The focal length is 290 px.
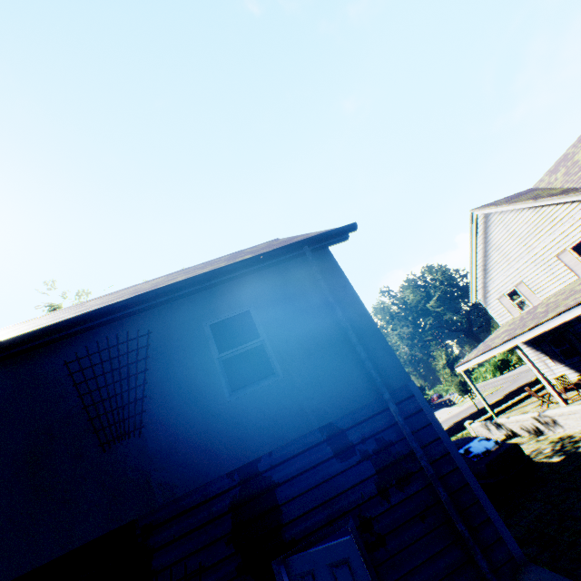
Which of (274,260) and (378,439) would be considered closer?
(378,439)

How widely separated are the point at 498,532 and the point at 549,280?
17.7 meters

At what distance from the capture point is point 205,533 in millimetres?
4090

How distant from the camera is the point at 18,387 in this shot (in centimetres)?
500

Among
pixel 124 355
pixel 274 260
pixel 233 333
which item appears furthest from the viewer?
pixel 233 333

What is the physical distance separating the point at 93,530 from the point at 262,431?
2638mm

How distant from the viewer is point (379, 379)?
5090mm

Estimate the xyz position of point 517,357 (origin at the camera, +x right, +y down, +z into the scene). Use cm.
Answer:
(2529, 742, 3231)

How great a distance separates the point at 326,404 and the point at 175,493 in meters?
2.63

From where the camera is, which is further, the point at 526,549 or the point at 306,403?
the point at 526,549

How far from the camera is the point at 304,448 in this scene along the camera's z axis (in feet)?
15.2

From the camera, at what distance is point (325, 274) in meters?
6.28

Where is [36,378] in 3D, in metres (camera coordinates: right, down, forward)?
(-4.44, 1.53, 5.08)

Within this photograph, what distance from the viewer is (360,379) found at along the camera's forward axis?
5191mm

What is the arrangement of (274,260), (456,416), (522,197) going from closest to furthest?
(274,260) → (522,197) → (456,416)

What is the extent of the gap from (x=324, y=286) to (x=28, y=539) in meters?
5.91

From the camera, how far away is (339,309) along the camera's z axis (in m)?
5.73

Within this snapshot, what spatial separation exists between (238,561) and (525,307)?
7978 centimetres

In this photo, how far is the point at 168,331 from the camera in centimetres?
556

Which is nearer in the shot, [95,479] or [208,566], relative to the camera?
[208,566]

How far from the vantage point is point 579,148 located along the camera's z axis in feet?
54.5

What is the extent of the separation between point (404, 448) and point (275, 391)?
2.27 meters

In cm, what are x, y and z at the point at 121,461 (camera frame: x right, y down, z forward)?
(-262, 265, 450)
